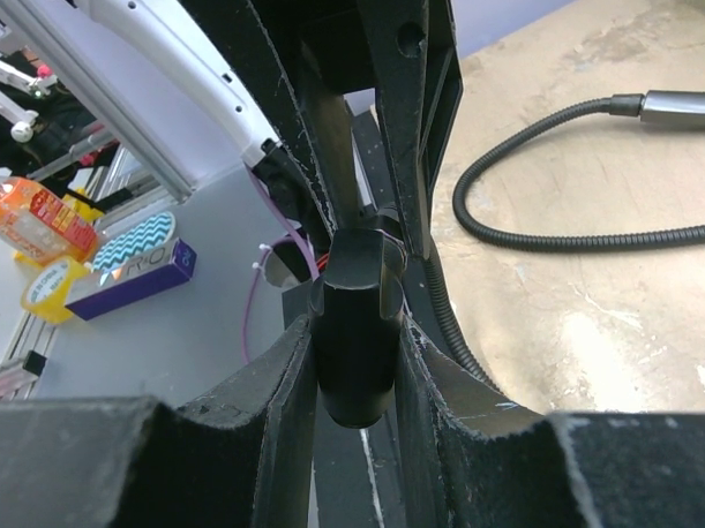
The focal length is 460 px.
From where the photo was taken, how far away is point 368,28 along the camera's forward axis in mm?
130

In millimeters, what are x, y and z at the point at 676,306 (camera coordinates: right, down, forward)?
(239, 31, 326)

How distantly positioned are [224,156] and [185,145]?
62mm

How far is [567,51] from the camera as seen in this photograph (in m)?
0.570

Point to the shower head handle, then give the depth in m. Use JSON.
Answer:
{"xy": [353, 298], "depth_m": 0.105}

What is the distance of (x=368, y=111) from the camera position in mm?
704

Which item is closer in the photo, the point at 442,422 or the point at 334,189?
the point at 442,422

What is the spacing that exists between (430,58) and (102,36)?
2.004 ft

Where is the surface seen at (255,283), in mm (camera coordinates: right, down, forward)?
(-114, 23, 538)

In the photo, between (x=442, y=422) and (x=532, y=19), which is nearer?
(x=442, y=422)

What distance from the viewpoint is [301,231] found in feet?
1.729

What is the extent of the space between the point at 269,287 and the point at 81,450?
19.66 inches

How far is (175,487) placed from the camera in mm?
40

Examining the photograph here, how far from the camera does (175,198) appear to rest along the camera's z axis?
2.488ft

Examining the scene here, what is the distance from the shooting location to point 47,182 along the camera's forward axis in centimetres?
137.0

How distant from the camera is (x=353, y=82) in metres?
0.189

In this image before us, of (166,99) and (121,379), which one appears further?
(166,99)

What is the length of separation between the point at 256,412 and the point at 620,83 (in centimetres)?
57.2
